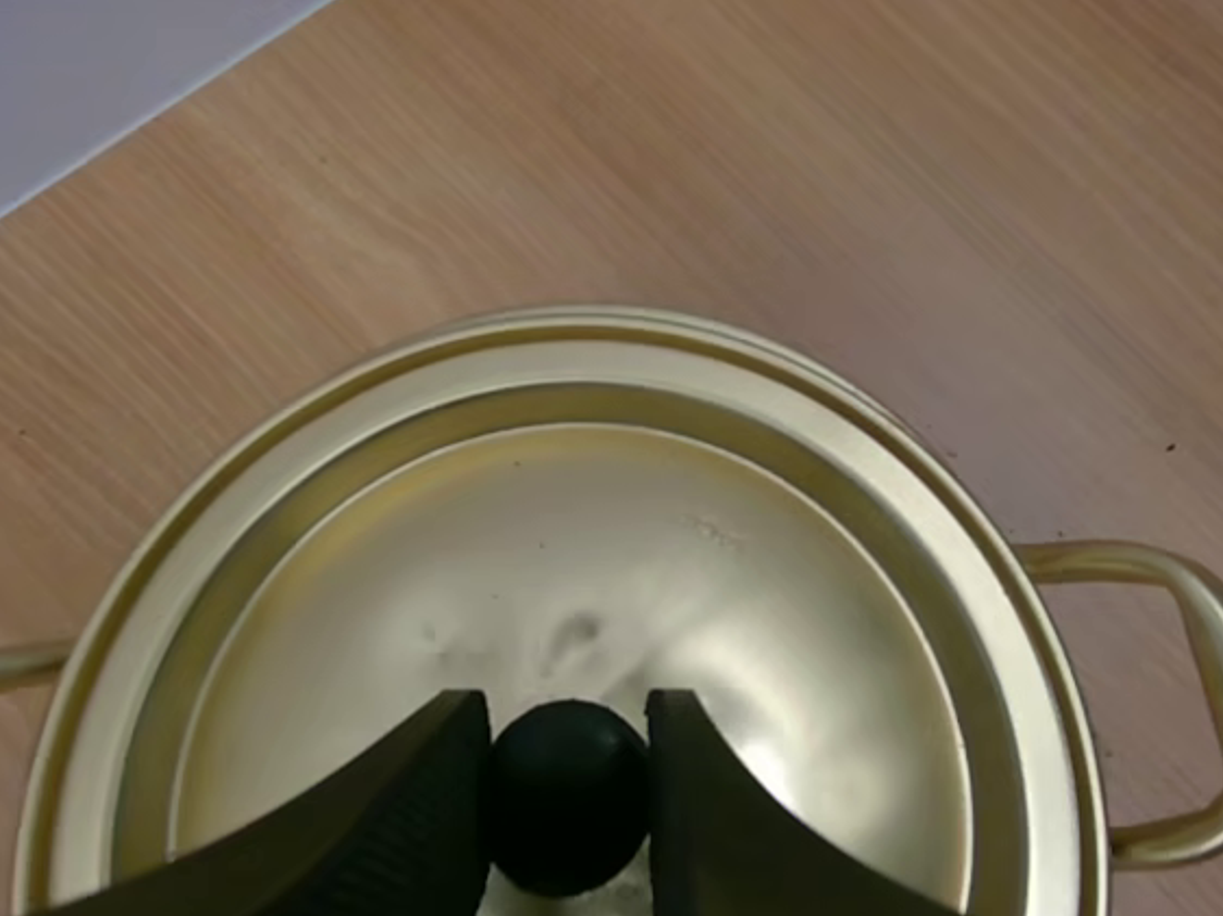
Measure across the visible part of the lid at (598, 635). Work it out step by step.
Physical span ~ 16.1 cm
Endpoints: (114, 589), (1067, 680)
Apparent span = sqrt((1067 - 114)**2 + (680 - 589)**2) = 957 px
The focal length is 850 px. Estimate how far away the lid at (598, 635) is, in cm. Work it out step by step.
Distance = focal length * physical span / apparent span = 850 * 16.1 / 957 = 14.3 cm
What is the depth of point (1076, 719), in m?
0.136
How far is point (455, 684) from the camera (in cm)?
14.1
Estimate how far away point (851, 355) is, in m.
0.237
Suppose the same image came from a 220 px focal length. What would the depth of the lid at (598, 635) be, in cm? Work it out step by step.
Distance = focal length * physical span / apparent span = 220 * 16.1 / 957 = 3.7 cm
